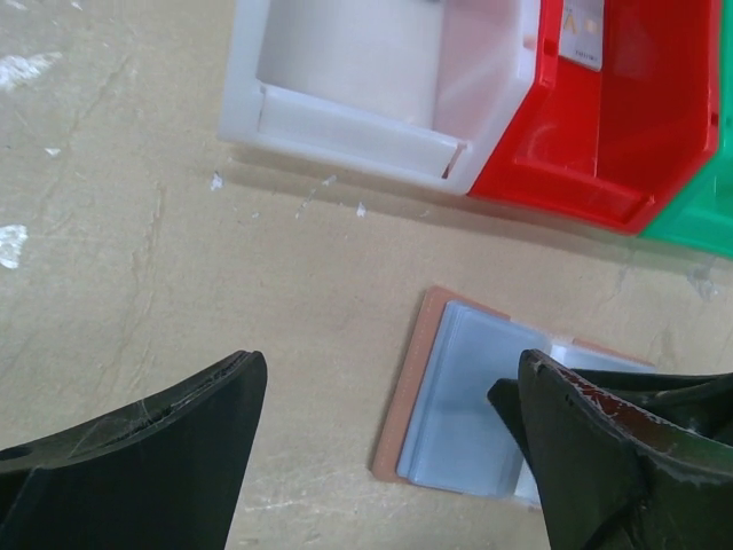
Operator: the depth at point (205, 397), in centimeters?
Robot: I'd estimate 10.9 cm.
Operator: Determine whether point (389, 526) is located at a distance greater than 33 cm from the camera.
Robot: no
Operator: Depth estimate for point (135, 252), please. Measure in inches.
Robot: Its depth is about 8.8 in.
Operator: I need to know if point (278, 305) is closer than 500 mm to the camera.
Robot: yes
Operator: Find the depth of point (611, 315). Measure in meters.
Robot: The camera is 0.312 m from point (611, 315).
